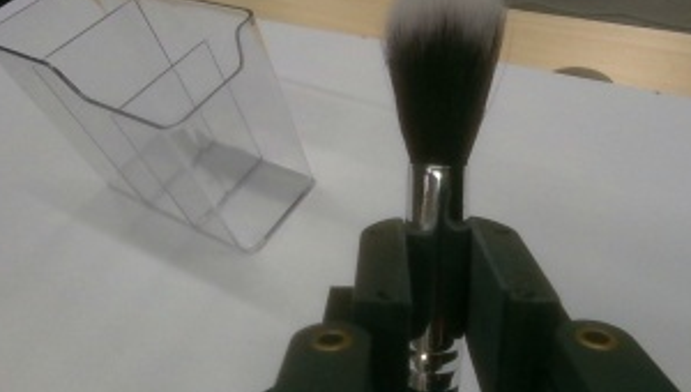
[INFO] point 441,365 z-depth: 83 mm
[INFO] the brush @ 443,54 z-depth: 73 mm
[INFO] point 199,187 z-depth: 224 mm
